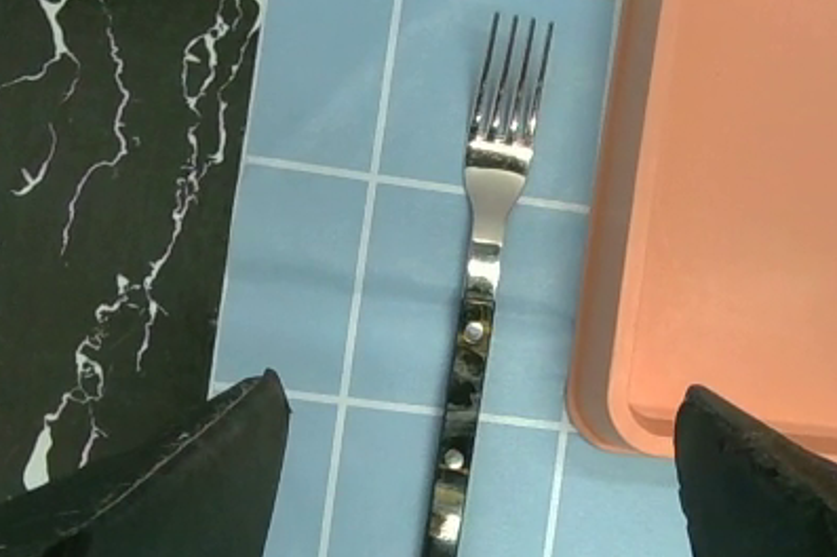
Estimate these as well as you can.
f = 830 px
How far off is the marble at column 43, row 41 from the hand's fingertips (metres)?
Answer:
About 0.234 metres straight-line.
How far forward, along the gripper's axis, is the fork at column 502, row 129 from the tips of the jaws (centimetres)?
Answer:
Roughly 16.0 centimetres ahead of the tips.
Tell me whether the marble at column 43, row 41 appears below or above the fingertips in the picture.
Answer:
In the picture, the marble at column 43, row 41 is above the fingertips.
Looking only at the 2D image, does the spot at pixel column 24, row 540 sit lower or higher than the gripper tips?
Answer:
In the 2D image, the spot at pixel column 24, row 540 appears lower than the gripper tips.
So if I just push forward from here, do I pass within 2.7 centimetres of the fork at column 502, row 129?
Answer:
nope
